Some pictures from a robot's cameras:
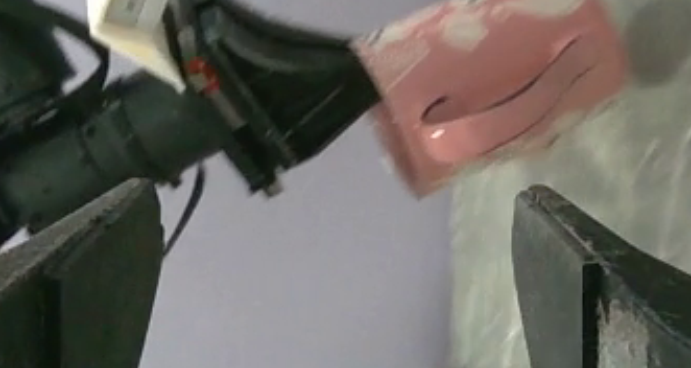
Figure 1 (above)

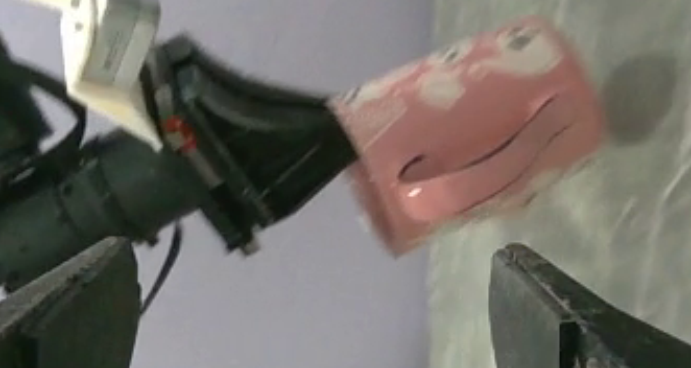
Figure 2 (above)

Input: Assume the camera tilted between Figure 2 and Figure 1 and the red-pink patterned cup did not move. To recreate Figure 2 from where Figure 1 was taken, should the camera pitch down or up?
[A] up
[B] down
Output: [A]
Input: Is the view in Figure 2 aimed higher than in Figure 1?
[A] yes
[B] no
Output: [A]
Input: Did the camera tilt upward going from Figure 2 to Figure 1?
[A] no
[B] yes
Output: [A]
